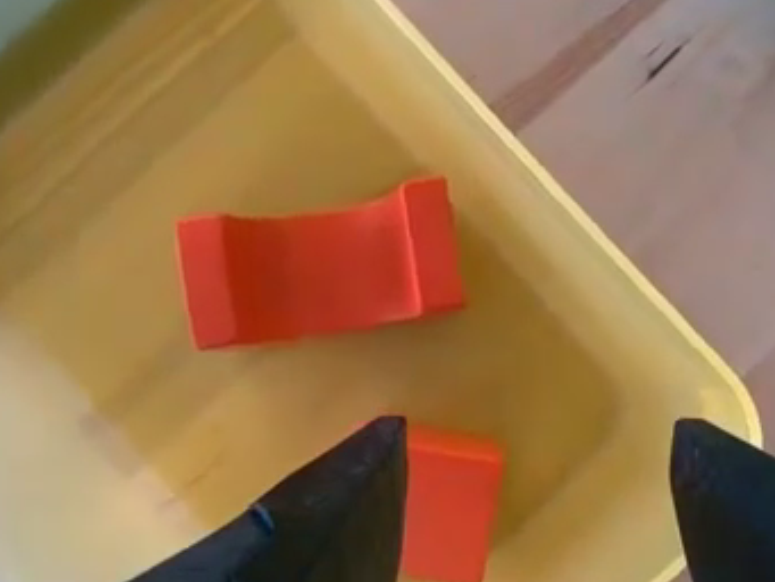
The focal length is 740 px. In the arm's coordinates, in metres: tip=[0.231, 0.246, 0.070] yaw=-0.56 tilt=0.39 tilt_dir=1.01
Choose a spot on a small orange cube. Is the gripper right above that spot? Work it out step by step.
Small orange cube: pixel (451, 503)
Spot straight below the gripper: (525, 414)
Error right in the image: about -0.018 m
Error up in the image: about -0.017 m
Image right, in the arm's axes = (cos(yaw), sin(yaw)) = (cos(-0.56), sin(-0.56)) = (0.847, -0.531)
Image up, in the arm's axes = (-sin(yaw), cos(yaw)) = (0.531, 0.847)
Move = error right * image right + error up * image up = -0.018 * (0.847, -0.531) + (-0.017) * (0.531, 0.847) = (-0.024, -0.005) m
New position = tip + move = (0.231, 0.246) + (-0.024, -0.005) = (0.207, 0.241) m
Distance to move = sqrt((-0.024)^2 + (-0.005)^2) = 0.025 m
Lined up (within 0.02 m)? 0.025 >= 0.02, so no
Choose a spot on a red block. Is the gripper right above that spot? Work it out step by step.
Red block: pixel (326, 273)
Spot straight below the gripper: (525, 414)
Error right in the image: about -0.046 m
Error up in the image: about 0.035 m
Image right, in the arm's axes = (cos(yaw), sin(yaw)) = (cos(-0.56), sin(-0.56)) = (0.847, -0.531)
Image up, in the arm's axes = (-sin(yaw), cos(yaw)) = (0.531, 0.847)
Move = error right * image right + error up * image up = -0.046 * (0.847, -0.531) + 0.035 * (0.531, 0.847) = (-0.020, 0.054) m
New position = tip + move = (0.231, 0.246) + (-0.020, 0.054) = (0.211, 0.300) m
Distance to move = sqrt((-0.020)^2 + 0.054^2) = 0.058 m
Lined up (within 0.02 m)? 0.058 >= 0.02, so no
